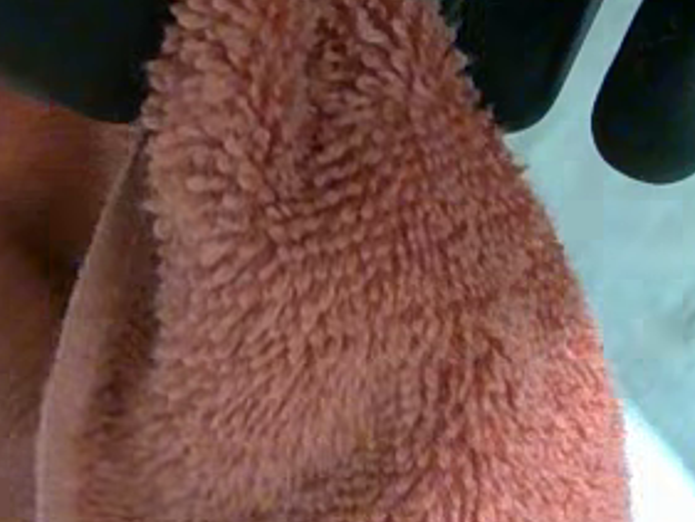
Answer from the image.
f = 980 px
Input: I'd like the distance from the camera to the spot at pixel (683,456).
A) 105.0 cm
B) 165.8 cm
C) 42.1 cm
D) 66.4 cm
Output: D)
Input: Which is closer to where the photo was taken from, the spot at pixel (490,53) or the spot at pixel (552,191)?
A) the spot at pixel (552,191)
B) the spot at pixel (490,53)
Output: B)
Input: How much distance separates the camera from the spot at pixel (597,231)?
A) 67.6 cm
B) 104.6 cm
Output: A)
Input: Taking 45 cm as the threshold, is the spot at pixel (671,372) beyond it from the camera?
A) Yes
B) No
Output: A)
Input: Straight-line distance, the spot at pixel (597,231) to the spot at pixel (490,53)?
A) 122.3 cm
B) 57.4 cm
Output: B)
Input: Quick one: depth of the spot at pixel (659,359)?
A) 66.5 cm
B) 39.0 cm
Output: A)
